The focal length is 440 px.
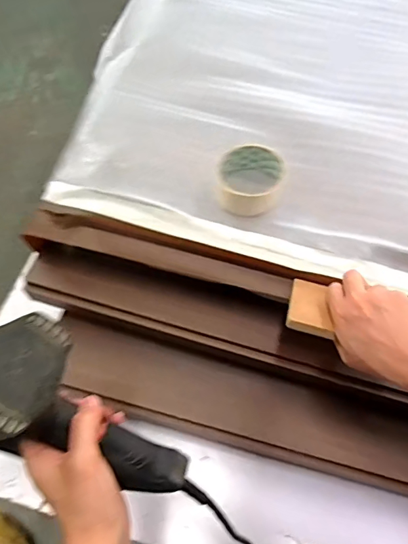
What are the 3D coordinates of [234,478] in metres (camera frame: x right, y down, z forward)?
(0.045, 0.303, 0.636)

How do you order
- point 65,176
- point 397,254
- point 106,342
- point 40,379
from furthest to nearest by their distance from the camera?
point 106,342 → point 65,176 → point 397,254 → point 40,379

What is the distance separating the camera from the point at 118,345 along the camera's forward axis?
0.625 m

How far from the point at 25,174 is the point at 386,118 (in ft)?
2.878

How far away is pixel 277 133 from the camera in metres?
0.614

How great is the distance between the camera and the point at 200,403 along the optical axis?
0.583 meters

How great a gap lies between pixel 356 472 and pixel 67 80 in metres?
1.280

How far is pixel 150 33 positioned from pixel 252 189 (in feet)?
1.244

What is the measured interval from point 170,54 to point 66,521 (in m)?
0.661

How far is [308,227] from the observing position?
0.539 m

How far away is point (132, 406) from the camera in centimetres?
58.4

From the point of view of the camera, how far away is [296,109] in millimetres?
635

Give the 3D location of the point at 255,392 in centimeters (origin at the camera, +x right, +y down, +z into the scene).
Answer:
(7.0, 16.3, 58.7)

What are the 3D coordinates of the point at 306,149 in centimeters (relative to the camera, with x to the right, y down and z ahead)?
(14.0, -16.7, 59.7)

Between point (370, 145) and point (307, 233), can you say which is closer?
point (307, 233)

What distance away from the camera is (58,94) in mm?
1244

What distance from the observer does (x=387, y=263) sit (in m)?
0.505

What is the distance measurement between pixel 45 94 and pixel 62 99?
6.5cm

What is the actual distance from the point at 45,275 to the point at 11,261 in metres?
0.496

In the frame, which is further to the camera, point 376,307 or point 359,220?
point 359,220

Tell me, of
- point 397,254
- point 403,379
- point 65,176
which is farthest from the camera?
point 65,176

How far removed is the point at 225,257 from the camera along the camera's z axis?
1.702ft

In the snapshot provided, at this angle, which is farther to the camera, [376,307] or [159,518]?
[159,518]
